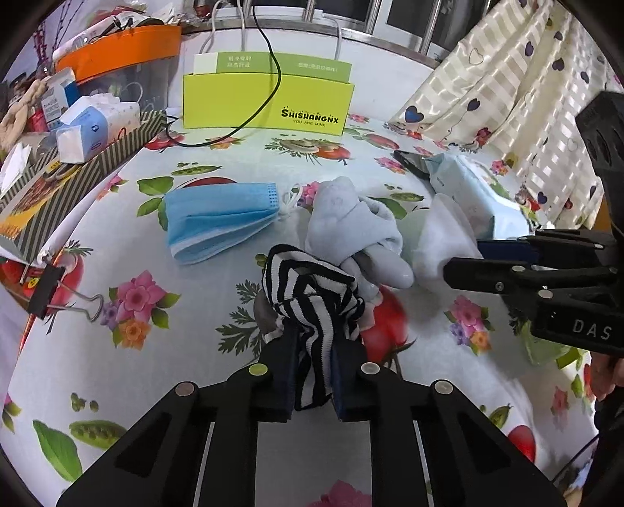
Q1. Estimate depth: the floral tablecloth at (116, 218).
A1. 6.4 inches

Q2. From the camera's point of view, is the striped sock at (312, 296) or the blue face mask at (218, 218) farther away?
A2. the blue face mask

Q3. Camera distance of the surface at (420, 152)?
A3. 16.3 inches

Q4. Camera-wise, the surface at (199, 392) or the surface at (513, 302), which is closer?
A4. the surface at (199, 392)

